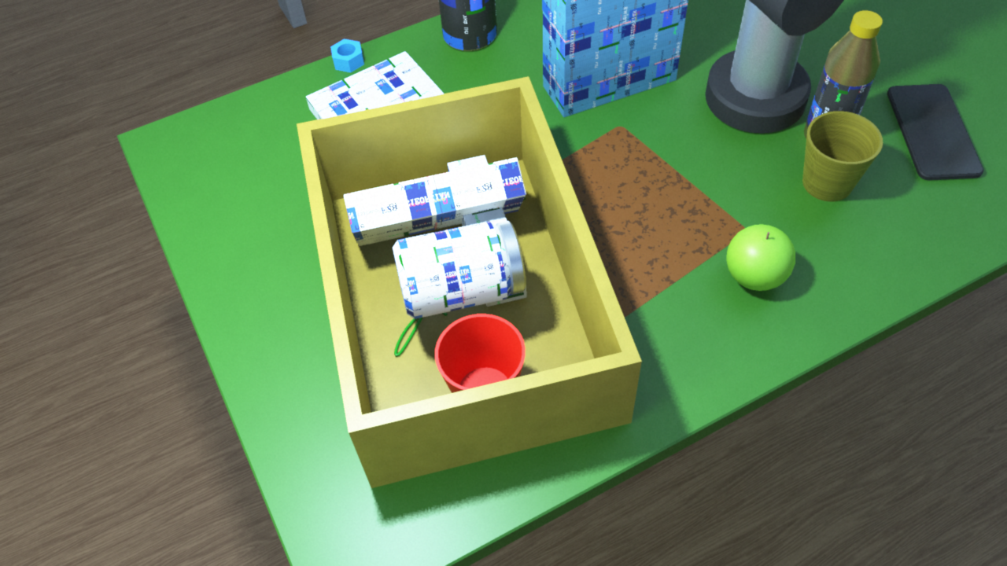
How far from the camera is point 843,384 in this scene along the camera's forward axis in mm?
1826

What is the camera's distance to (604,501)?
170.5 cm

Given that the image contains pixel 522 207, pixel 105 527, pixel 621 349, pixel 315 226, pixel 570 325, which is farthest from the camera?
pixel 105 527

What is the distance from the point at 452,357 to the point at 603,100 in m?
0.433

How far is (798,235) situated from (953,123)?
26.6cm

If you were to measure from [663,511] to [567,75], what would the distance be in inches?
36.72

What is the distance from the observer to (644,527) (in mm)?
1673

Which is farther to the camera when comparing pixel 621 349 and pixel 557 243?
pixel 557 243

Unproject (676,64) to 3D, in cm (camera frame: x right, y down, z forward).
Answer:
(21.8, -27.6, 114.6)

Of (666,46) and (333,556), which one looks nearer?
(333,556)

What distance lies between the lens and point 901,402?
5.899ft

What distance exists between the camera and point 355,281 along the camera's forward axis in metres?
1.001

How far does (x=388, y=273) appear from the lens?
1005 millimetres

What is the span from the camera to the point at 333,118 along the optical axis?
38.73 inches

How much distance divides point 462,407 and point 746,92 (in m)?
0.566

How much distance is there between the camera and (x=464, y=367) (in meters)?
0.914

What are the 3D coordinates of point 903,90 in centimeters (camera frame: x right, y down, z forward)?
(49.9, -24.1, 113.1)
